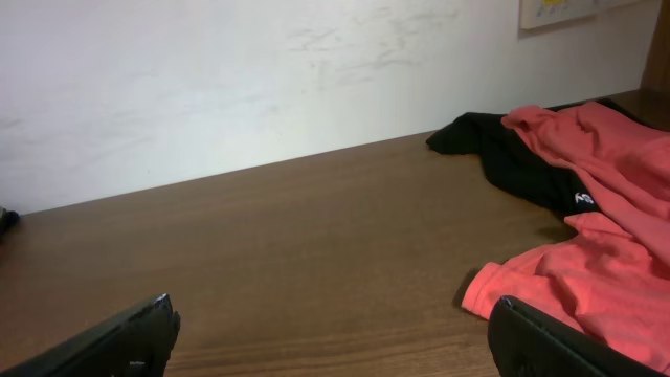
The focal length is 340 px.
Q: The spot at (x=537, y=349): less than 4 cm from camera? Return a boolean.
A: False
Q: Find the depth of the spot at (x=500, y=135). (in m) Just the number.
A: 0.505
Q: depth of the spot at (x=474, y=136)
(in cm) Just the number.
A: 53.3
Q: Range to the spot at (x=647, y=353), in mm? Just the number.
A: 208
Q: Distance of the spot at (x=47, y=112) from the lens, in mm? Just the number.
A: 572
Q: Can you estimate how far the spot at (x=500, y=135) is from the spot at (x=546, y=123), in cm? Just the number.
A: 6.2
